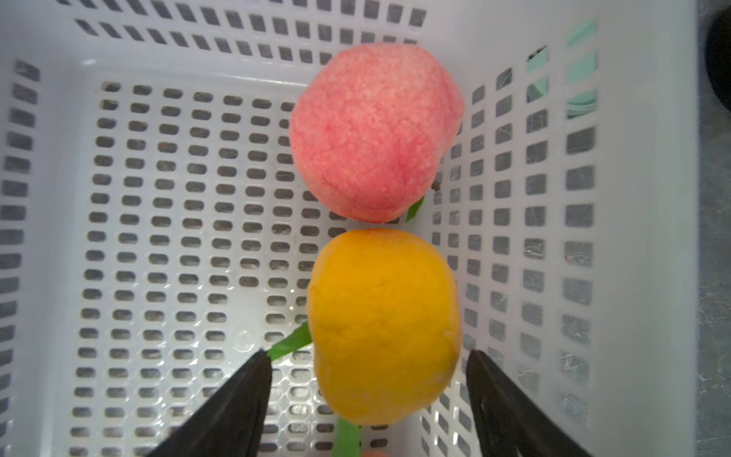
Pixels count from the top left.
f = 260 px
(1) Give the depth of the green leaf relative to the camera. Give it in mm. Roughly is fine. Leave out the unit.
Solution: 130
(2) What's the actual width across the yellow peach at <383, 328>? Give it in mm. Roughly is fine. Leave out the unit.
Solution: 55
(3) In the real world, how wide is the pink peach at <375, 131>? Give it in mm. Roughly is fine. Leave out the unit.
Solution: 57
